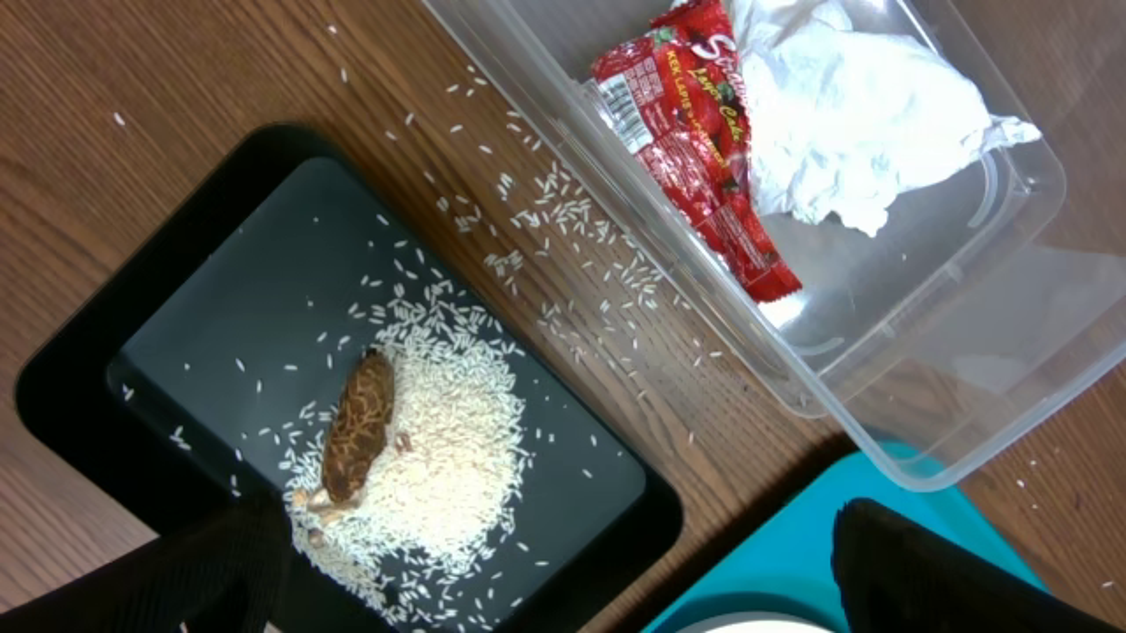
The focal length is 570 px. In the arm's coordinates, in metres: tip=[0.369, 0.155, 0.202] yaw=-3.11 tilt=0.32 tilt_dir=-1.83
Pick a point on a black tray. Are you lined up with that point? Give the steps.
Black tray: at (169, 317)
Where the gripper would land: (527, 324)
Error right in the image: about -0.178 m
Error up in the image: about 0.006 m
Image right, in the arm's axes = (cos(yaw), sin(yaw)) = (cos(-3.11), sin(-3.11)) = (-1.000, -0.032)
Image up, in the arm's axes = (-sin(yaw), cos(yaw)) = (0.032, -1.000)
Move = error right * image right + error up * image up = -0.178 * (-1.000, -0.032) + 0.006 * (0.032, -1.000) = (0.178, 0.000) m
New position = tip + move = (0.369, 0.155) + (0.178, 0.000) = (0.547, 0.155) m
Length of the move = sqrt(0.178^2 + 0.000^2) = 0.178 m
Lined up (within 0.02 m)? 0.178 >= 0.02, so no
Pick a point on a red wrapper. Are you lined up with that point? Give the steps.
Red wrapper: at (671, 81)
Where the gripper would land: (527, 324)
Error right in the image: about 0.061 m
Error up in the image: about 0.112 m
Image right, in the arm's axes = (cos(yaw), sin(yaw)) = (cos(-3.11), sin(-3.11)) = (-1.000, -0.032)
Image up, in the arm's axes = (-sin(yaw), cos(yaw)) = (0.032, -1.000)
Move = error right * image right + error up * image up = 0.061 * (-1.000, -0.032) + 0.112 * (0.032, -1.000) = (-0.057, -0.114) m
New position = tip + move = (0.369, 0.155) + (-0.057, -0.114) = (0.312, 0.041) m
Length of the move = sqrt((-0.057)^2 + (-0.114)^2) = 0.127 m
Lined up (within 0.02 m)? 0.127 >= 0.02, so no
